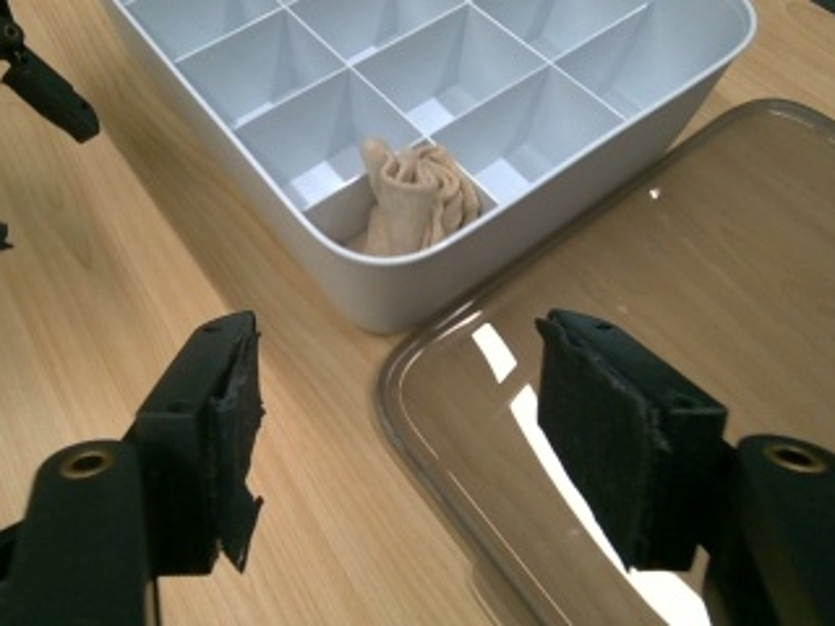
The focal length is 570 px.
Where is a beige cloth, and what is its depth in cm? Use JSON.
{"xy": [426, 199], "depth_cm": 24.3}
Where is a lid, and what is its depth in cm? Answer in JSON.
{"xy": [734, 256], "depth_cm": 29.0}
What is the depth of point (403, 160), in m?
0.25
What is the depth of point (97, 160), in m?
0.35
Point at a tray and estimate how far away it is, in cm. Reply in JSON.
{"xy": [554, 87], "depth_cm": 28.7}
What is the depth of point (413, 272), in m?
0.22
